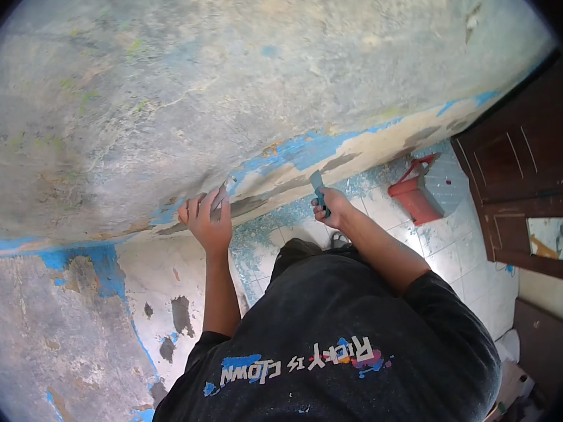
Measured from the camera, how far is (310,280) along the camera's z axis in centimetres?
34.3

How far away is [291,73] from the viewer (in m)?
0.255

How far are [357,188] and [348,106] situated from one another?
110.6cm

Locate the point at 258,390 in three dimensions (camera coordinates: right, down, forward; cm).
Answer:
(-2.1, 17.7, 15.9)

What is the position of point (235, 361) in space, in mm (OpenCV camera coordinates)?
(-52, 176, 206)

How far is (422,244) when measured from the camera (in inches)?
51.71

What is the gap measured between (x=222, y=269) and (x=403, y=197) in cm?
125.9

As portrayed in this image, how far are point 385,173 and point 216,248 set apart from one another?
1342mm

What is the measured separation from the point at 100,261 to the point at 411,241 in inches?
70.00

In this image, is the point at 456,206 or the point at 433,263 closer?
the point at 456,206

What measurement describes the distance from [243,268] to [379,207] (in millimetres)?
1083

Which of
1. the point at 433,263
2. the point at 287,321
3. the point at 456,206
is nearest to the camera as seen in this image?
the point at 287,321

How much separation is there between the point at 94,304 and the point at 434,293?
36.45 inches

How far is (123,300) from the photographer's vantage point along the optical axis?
1.993 feet

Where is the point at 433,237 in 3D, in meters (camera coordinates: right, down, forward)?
(1.122, 0.184, 1.298)

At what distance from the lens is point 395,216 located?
1360 millimetres

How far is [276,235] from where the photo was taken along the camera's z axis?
1553mm

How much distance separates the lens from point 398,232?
1366 millimetres

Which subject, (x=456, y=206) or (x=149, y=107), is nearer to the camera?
(x=149, y=107)

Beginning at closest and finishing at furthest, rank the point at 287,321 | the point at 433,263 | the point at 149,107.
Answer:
the point at 149,107 → the point at 287,321 → the point at 433,263

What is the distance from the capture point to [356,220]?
435 mm

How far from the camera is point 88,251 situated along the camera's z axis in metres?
0.523
